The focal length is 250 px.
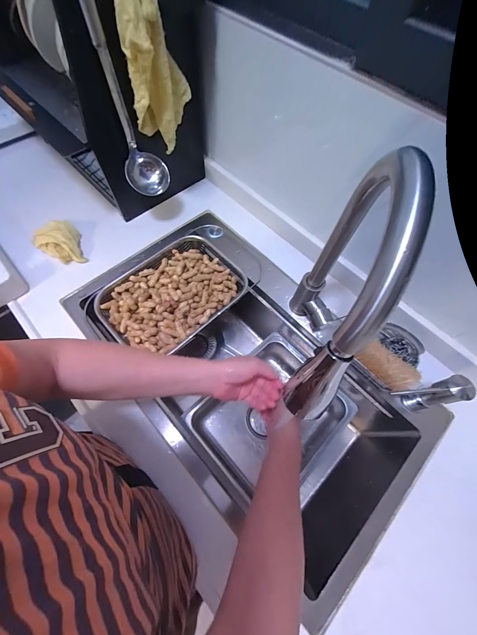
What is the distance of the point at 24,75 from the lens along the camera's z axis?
0.558m

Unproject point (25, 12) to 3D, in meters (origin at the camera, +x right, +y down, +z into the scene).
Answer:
(-0.359, -0.515, 0.426)

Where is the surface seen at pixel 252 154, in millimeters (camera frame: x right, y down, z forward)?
(41, -476, 737)

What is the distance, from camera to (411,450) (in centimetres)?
43.5

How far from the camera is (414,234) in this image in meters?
0.172

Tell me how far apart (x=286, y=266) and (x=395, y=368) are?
33.3 cm

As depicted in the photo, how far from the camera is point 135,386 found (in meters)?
0.339

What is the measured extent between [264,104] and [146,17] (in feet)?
1.005

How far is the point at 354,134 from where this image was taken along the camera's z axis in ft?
2.393

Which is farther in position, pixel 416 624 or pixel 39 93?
pixel 39 93

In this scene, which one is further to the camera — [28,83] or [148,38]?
[28,83]

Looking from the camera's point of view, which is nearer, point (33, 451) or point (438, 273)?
point (33, 451)

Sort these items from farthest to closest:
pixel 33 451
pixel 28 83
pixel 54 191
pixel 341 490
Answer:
1. pixel 54 191
2. pixel 28 83
3. pixel 341 490
4. pixel 33 451

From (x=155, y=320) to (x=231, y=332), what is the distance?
0.252m

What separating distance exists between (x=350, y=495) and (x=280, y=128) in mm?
866

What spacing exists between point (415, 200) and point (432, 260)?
13.32 inches

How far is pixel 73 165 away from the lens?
0.673m

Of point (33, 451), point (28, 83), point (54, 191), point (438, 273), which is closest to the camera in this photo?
point (33, 451)

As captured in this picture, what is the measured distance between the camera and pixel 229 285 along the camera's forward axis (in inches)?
22.80

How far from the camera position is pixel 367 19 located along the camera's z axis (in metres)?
0.307

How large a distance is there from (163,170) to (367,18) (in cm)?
38.9

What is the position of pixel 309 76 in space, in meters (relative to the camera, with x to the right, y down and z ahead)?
(0.151, -0.511, 0.534)

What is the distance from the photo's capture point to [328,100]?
0.618m
